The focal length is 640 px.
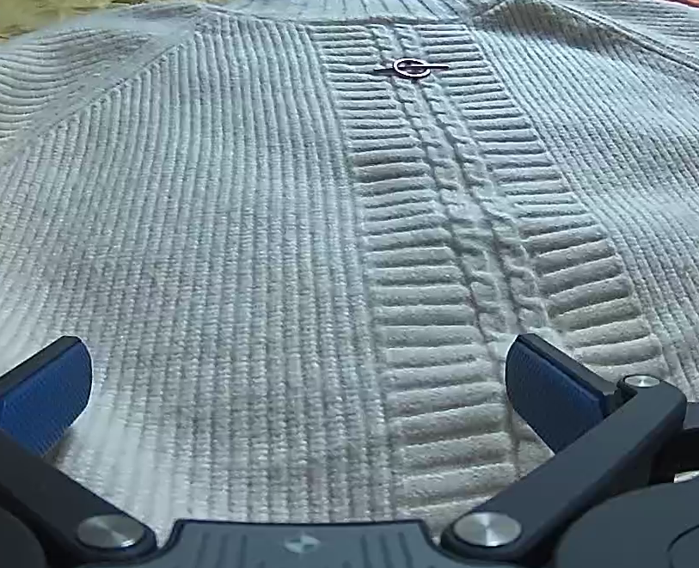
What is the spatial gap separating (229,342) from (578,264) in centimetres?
11.9

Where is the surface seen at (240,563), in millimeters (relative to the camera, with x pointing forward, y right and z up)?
(60, -10, -28)

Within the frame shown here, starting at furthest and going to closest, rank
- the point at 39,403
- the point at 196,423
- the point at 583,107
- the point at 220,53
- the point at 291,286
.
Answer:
the point at 220,53 → the point at 583,107 → the point at 291,286 → the point at 196,423 → the point at 39,403

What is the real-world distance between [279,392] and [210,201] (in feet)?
0.295

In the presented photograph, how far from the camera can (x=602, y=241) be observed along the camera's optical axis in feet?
0.711

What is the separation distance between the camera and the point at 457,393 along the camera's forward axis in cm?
17.8

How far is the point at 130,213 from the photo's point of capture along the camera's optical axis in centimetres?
22.9

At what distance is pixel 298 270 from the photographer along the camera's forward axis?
0.212 meters

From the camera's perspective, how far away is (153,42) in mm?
321

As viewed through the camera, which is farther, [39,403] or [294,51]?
[294,51]

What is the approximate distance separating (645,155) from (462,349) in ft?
0.452

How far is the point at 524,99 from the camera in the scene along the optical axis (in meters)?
0.290

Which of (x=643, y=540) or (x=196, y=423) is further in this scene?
(x=196, y=423)

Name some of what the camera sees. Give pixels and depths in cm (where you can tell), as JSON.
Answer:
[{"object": "cream knit sweater", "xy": [222, 185], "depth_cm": 24.3}, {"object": "small ring button", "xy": [411, 69]}]

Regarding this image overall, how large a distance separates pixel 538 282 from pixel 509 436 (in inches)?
2.40

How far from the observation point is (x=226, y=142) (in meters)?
0.262

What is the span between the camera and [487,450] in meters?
0.166

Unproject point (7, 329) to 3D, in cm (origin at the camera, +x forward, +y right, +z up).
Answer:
(18.2, -10.6, -1.7)
